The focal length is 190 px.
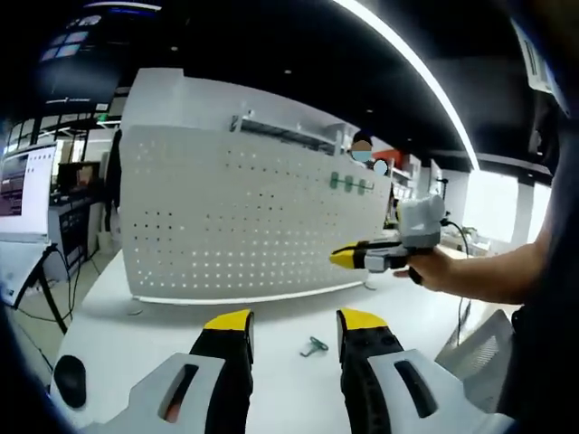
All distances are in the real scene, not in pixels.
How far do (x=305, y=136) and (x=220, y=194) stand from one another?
2.578 m

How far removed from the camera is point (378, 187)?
1.783 feet

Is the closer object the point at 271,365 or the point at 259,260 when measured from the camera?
the point at 271,365

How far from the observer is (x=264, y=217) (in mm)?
404

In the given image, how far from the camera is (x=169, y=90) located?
1778mm

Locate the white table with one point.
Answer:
(118,334)

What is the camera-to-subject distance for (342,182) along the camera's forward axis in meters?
0.474

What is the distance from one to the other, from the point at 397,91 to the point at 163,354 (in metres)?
3.405

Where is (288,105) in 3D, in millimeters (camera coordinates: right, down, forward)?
(-69, -1933, 2786)

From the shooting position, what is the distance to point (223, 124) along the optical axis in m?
2.436

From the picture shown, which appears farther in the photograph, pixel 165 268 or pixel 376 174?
pixel 376 174

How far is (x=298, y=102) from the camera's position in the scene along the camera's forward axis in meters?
2.849

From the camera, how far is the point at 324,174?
44.5 centimetres

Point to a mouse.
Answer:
[70,380]

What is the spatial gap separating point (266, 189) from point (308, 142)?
2894mm

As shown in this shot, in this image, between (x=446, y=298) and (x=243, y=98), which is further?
(x=243, y=98)

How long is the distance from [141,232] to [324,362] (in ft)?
1.376

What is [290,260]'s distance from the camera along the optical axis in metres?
0.459

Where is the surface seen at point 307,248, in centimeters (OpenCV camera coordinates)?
(3.7, 6.6, 47.2)
